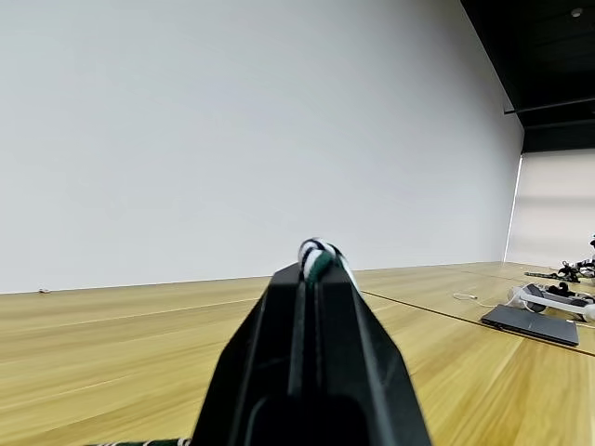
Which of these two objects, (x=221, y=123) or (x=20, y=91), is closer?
(x=20, y=91)

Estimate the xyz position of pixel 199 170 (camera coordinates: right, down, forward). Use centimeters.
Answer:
(-28.9, -19.6, 78.4)

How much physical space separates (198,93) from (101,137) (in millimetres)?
266

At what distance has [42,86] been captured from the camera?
55.4 centimetres

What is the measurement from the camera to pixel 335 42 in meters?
1.021

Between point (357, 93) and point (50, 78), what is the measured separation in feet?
3.145

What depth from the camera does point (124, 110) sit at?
654 mm

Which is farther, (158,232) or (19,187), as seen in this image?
(158,232)

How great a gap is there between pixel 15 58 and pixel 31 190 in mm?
252

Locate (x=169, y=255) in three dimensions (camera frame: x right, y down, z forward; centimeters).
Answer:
(-36.8, 4.2, 77.7)

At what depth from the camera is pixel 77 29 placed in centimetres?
57.5

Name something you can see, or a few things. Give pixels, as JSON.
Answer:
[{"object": "cable", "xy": [470, 297]}]

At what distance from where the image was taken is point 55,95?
1.866 feet

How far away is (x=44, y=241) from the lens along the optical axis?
59.0 centimetres

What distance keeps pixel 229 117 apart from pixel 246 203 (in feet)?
0.822

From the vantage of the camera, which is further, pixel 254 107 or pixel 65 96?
pixel 254 107

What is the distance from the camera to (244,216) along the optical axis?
886mm

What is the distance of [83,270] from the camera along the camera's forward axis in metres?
0.660
